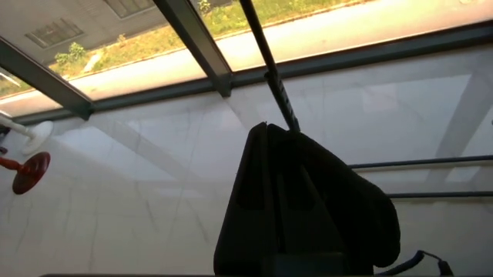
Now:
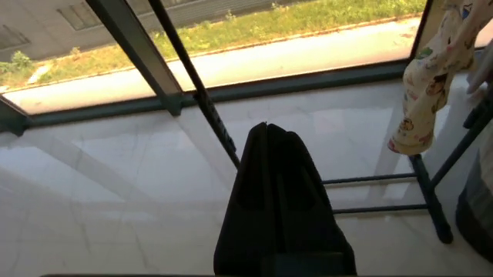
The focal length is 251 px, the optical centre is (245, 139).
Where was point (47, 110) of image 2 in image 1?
[107, 96]
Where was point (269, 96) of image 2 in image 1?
[323, 72]
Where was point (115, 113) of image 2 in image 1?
[167, 96]
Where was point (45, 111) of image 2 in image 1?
[105, 96]
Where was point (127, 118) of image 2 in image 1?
[178, 100]
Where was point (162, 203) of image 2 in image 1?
[217, 183]
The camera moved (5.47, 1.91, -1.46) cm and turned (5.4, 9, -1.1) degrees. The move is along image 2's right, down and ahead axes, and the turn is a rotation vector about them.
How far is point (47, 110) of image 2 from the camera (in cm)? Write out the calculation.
In image 1: (107, 96)
Lens distortion: small
With the camera's turn undone = (107, 96) rotated by (-5.4, -9, 1.1) degrees = (53, 114)
Shift in x = 53 - 47 = 6 px, too small to triangulate
Depth by eye ≈ 158.6 cm
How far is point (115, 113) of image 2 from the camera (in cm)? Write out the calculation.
In image 1: (167, 96)
Lens distortion: small
With the camera's turn undone = (167, 96) rotated by (-5.4, -9, 1.1) degrees = (123, 116)
Shift in x = 123 - 115 = 8 px, too small to triangulate
Depth by eye ≈ 142.7 cm
